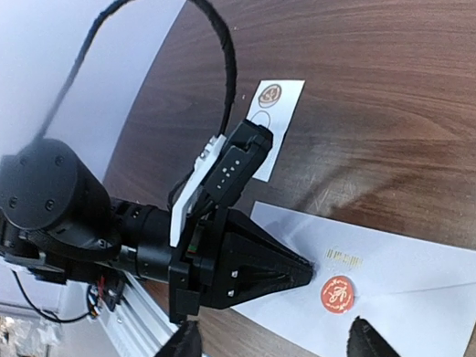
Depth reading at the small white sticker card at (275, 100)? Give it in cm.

Roughly 33.6 centimetres.

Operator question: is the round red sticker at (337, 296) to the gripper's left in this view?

Nope.

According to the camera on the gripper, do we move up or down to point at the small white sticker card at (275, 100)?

Up.

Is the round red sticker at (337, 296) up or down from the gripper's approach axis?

Down.

